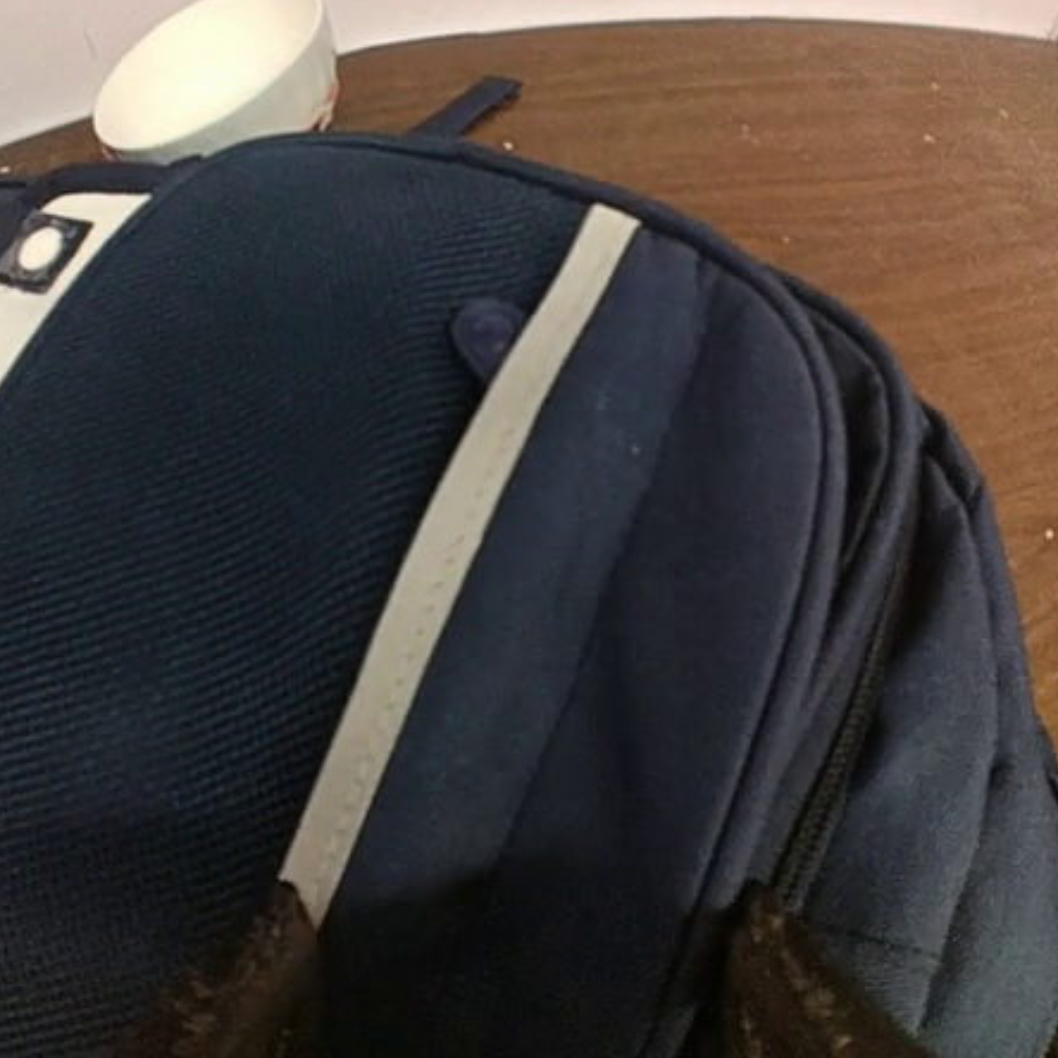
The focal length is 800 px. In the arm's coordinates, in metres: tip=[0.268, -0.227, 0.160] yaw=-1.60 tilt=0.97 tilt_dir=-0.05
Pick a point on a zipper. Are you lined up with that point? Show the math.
Zipper: pixel (825, 797)
Spot straight below the gripper: (512, 925)
Offset right in the image ≈ 0.042 m
Offset up in the image ≈ 0.014 m
Image right, in the arm's axes = (cos(yaw), sin(yaw)) = (cos(-1.60), sin(-1.60)) = (-0.029, -1.000)
Image up, in the arm's axes = (-sin(yaw), cos(yaw)) = (1.000, -0.029)
Move = offset right × image right + offset up × image up = 0.042 × (-0.029, -1.000) + 0.014 × (1.000, -0.029) = (0.013, -0.042) m
Goal = tip + move = (0.268, -0.227) + (0.013, -0.042) = (0.281, -0.269) m
Length of the move = √(0.013² + (-0.042)²) = 0.044 m
Lined up (within 0.02 m)? 0.044 ≥ 0.02, so no
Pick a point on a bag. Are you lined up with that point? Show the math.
Bag: pixel (439, 546)
Spot straight below the gripper: (512, 925)
Offset right in the image ≈ -0.011 m
Offset up in the image ≈ 0.052 m
Image right, in the arm's axes = (cos(yaw), sin(yaw)) = (cos(-1.60), sin(-1.60)) = (-0.029, -1.000)
Image up, in the arm's axes = (-sin(yaw), cos(yaw)) = (1.000, -0.029)
Move = offset right × image right + offset up × image up = -0.011 × (-0.029, -1.000) + 0.052 × (1.000, -0.029) = (0.052, 0.009) m
Goal = tip + move = (0.268, -0.227) + (0.052, 0.009) = (0.320, -0.218) m
Length of the move = √(0.052² + 0.009²) = 0.053 m
Lined up (within 0.02 m)? 0.053 ≥ 0.02, so no
